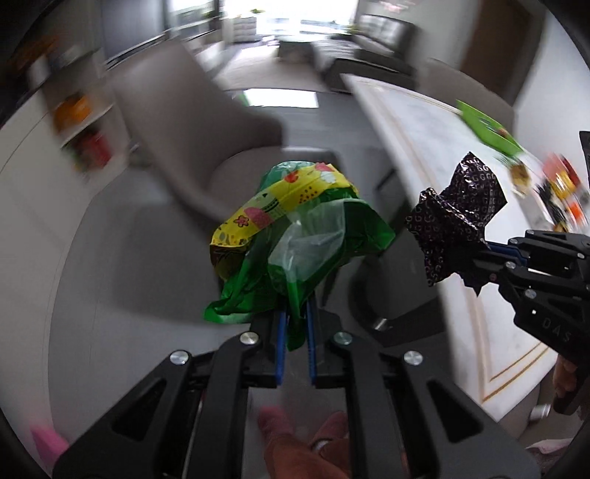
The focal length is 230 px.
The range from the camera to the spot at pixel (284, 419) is 0.641 m.
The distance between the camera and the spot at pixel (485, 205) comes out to 0.101 m.
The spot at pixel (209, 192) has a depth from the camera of 0.617 m.
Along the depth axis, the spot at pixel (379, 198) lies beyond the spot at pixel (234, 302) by 1.225 m.
